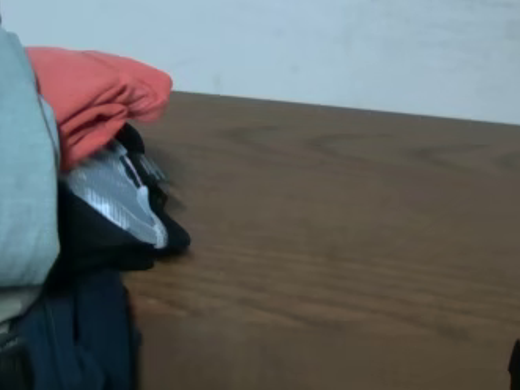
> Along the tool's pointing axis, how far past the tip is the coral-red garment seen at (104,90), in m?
0.240 m more.
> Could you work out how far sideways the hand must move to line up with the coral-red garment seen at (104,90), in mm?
My estimate is 106 mm left.
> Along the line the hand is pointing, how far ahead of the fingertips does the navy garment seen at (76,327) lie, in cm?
Estimated 12.8 cm.
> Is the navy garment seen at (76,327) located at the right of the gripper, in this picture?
no
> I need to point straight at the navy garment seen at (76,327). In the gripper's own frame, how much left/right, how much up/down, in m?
It's 0.100 m left and 0.111 m down in the gripper's frame.
